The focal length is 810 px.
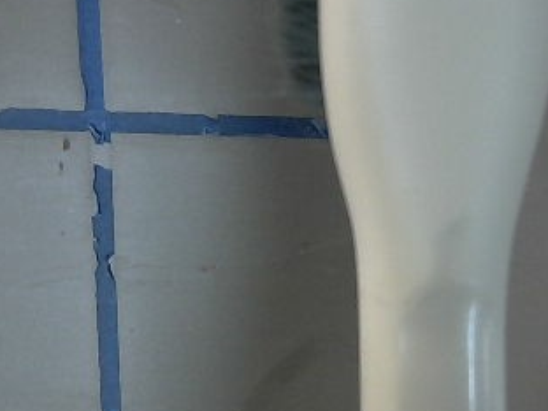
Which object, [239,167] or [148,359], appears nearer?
[239,167]

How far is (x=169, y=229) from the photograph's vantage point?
0.41m

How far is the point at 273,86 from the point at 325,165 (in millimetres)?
46

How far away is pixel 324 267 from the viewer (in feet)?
1.35

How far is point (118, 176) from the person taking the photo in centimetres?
40.1

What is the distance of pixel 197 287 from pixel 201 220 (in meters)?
0.04

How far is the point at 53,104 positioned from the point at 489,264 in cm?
29.9

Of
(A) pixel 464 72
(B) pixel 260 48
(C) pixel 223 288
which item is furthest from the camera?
(C) pixel 223 288

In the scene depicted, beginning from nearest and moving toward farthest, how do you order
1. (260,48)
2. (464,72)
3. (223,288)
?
(464,72), (260,48), (223,288)

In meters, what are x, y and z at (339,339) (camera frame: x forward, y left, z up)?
(0.424, -0.034, -0.070)

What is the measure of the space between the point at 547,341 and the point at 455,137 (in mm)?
324

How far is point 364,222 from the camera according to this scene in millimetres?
136

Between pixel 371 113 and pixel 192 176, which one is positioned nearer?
pixel 371 113

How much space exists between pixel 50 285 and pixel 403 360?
0.32 m

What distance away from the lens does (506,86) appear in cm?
12.9

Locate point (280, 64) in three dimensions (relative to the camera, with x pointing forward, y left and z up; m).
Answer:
(0.383, -0.003, 0.066)

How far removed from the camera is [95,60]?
15.16 inches

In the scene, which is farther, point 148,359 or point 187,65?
point 148,359

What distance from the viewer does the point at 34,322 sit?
0.42 m

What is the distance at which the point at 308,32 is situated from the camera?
1.243 ft

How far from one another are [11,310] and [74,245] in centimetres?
4.8

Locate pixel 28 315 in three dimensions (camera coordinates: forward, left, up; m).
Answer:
(0.423, 0.122, -0.055)

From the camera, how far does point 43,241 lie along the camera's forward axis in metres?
0.41
